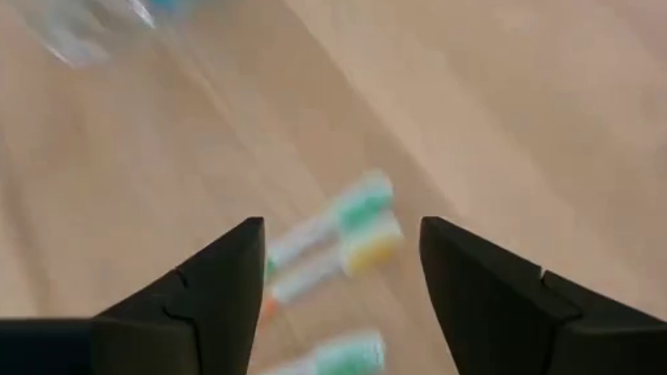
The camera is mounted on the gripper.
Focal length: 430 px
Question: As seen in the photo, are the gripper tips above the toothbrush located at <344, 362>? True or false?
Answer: true

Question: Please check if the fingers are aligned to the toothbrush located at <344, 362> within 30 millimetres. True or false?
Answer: false

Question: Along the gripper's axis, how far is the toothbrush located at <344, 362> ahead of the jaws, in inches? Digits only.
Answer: 1.6

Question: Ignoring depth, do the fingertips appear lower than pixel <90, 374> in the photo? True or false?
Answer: false

